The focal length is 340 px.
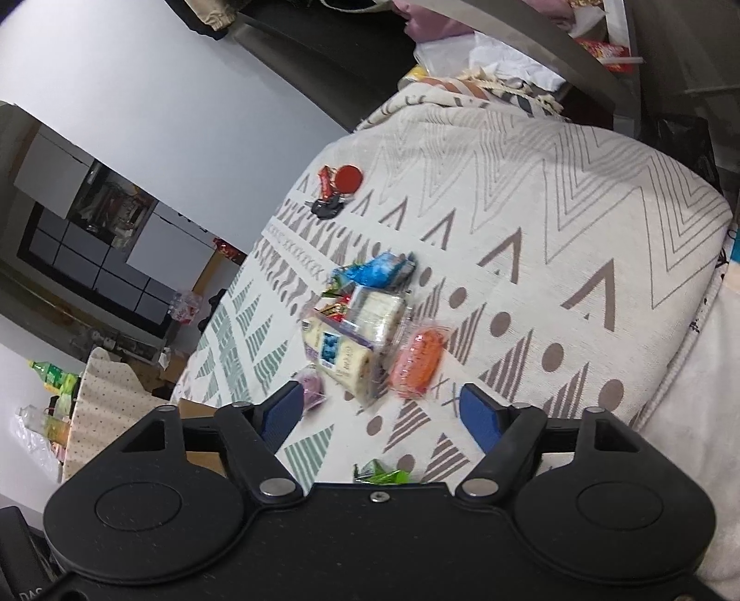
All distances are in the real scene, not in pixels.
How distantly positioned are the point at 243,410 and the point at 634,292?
7.75 inches

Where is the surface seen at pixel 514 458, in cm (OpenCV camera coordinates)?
(3.0, 3.3, 6.6)

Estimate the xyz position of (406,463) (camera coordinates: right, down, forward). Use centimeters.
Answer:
(1.9, 11.0, 22.4)

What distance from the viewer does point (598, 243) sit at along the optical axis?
182mm

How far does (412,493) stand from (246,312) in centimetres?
55.6

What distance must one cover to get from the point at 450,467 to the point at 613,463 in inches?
6.40

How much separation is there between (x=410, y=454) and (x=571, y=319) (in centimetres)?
14.0

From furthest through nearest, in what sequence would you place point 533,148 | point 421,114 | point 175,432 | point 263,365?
point 263,365, point 421,114, point 533,148, point 175,432

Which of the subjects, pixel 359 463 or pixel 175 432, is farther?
pixel 359 463

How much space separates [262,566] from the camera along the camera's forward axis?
3.7 centimetres

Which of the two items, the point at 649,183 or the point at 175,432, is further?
the point at 649,183

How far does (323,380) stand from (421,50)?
491 millimetres

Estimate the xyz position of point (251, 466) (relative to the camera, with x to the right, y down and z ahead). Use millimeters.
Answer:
(-26, 33, 62)

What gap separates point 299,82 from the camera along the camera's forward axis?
579mm

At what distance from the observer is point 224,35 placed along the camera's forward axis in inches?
39.38

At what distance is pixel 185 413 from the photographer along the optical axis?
33.7 centimetres

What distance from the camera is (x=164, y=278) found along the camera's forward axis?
238.0cm

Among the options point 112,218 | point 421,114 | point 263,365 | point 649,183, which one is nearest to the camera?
point 649,183

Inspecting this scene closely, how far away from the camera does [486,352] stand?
22.0cm

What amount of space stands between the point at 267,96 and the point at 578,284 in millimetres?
1530

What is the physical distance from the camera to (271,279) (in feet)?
1.730

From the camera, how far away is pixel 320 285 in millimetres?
422
